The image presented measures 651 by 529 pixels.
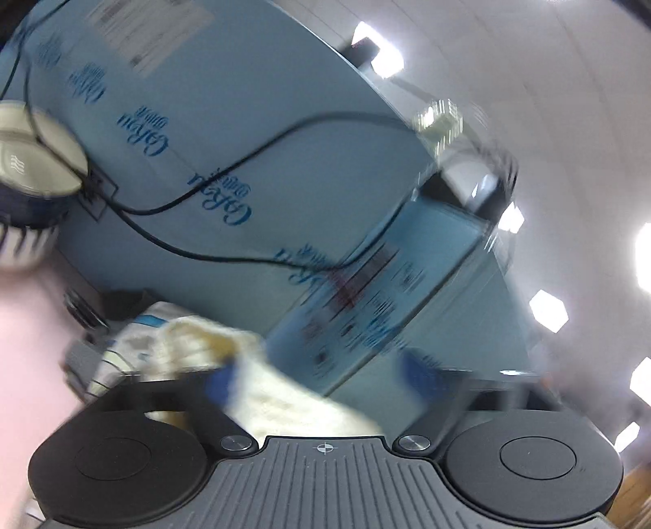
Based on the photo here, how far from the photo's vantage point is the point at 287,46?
0.191 metres

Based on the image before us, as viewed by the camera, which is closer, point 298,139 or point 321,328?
point 298,139

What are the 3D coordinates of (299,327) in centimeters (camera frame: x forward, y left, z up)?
(29.6, 2.9, -4.7)

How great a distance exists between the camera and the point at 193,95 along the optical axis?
19.2 cm

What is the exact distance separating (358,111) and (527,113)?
240.6 cm

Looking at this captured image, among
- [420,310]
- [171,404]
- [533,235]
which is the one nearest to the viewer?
[171,404]

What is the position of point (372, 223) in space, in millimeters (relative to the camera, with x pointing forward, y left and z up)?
(251, -37, 47)

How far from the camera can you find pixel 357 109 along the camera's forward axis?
218mm

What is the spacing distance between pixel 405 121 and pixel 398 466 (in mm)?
251

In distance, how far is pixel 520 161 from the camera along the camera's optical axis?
2.241 meters

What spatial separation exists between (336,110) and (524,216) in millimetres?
3443

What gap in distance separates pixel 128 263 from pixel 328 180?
0.180 metres

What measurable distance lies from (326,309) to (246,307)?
0.081 m

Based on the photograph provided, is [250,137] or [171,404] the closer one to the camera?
[171,404]

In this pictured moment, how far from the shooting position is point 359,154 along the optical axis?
23.0 cm

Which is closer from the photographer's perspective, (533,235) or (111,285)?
(111,285)

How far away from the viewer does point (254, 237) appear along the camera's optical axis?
0.234 metres

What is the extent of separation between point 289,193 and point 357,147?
0.217 feet

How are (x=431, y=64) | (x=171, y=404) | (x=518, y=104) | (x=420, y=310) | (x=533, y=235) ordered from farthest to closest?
(x=533, y=235) > (x=431, y=64) > (x=518, y=104) > (x=420, y=310) > (x=171, y=404)

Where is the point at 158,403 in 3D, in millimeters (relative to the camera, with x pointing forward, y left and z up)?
(74, 50, -37)

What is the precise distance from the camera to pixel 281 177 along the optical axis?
225mm

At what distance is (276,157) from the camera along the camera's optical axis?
8.66 inches

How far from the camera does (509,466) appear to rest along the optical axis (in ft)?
0.146
